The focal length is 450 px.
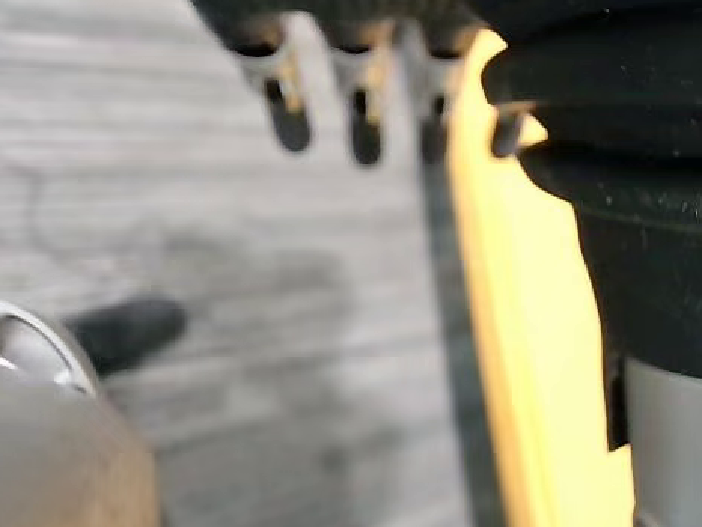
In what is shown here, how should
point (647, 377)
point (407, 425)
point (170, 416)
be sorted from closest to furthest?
point (647, 377) → point (170, 416) → point (407, 425)

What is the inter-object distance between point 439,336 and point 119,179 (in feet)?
1.502

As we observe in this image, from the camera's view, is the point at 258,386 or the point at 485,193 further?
the point at 258,386

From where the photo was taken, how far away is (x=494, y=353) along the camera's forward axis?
19.26 inches

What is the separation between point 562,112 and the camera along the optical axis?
5.6 cm

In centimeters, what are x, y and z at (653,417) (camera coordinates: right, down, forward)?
(4.4, 2.3, 6.6)

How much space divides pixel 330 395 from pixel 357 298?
5.08 inches

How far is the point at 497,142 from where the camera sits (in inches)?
5.33

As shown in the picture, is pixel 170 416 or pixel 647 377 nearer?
pixel 647 377

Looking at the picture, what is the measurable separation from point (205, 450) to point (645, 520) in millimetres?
538

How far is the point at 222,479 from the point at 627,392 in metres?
0.552

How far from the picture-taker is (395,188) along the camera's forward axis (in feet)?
2.217

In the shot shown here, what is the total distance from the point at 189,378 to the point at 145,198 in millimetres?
217

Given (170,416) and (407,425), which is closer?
(170,416)

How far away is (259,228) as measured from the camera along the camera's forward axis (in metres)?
0.597

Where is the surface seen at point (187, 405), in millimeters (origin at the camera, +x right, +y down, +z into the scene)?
(-183, 160, 539)

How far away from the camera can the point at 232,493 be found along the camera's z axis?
0.540 m

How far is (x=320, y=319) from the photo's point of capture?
1.984ft

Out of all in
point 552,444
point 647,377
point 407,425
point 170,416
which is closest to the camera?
point 647,377

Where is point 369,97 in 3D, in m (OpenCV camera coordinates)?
(0.006, -0.053, 0.144)

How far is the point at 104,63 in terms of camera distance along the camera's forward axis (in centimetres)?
56.6

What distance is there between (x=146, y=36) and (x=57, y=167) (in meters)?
0.199

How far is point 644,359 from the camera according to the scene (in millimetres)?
64
